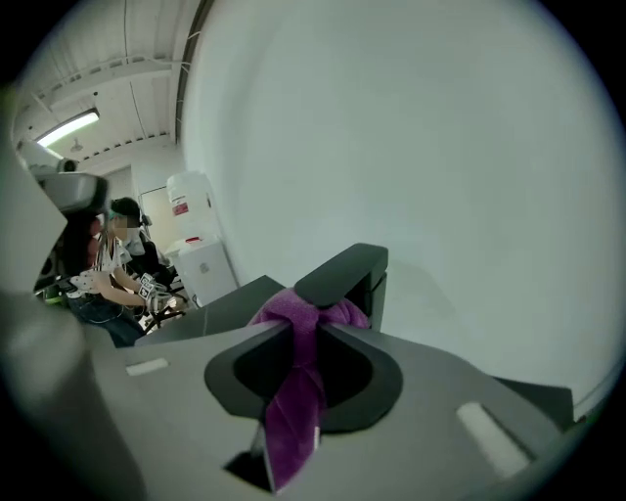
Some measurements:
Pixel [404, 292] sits 19 cm from the camera.
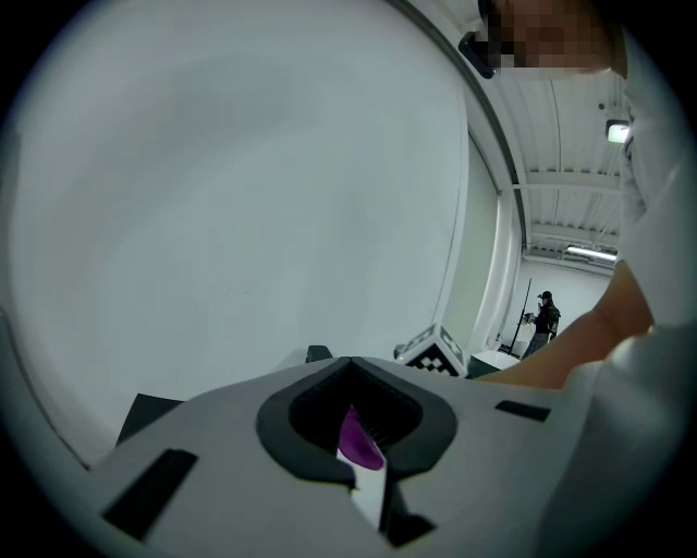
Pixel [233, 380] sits 27 cm from the camera.
